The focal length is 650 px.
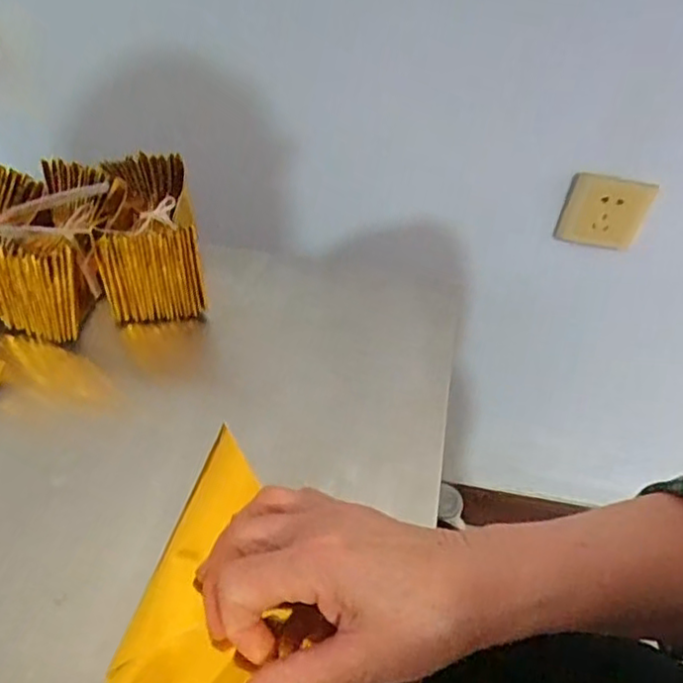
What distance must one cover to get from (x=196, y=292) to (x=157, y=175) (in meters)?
0.093

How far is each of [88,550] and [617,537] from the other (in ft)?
0.884

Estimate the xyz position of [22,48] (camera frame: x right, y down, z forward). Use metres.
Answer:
(-0.350, -0.321, 0.708)

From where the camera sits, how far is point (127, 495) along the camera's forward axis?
0.369 metres

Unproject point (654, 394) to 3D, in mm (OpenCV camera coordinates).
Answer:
(427, 72, 881)

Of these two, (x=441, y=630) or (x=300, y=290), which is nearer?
(x=441, y=630)

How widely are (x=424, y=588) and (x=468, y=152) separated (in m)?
0.480

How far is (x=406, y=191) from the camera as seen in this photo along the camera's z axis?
29.43 inches

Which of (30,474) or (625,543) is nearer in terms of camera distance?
(625,543)

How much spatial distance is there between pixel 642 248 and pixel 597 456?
14.16 inches

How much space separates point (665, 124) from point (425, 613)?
0.495 meters

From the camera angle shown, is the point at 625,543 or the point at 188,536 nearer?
the point at 625,543

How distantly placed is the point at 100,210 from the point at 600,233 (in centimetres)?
54.1

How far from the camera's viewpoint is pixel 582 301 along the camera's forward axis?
0.812 m

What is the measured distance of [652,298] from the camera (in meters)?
0.792

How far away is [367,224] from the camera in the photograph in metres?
0.824

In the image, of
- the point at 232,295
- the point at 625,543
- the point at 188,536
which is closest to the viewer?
the point at 625,543

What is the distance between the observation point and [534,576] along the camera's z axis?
28.4 centimetres

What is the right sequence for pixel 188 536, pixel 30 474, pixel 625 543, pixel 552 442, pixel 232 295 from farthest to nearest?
pixel 552 442 > pixel 232 295 > pixel 30 474 > pixel 188 536 > pixel 625 543

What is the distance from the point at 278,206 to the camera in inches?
33.06

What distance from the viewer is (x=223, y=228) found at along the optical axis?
898 millimetres

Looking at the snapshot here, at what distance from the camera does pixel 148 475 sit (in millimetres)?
377

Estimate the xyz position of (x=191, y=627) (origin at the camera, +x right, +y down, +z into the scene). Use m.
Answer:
(-0.072, 0.137, 0.310)
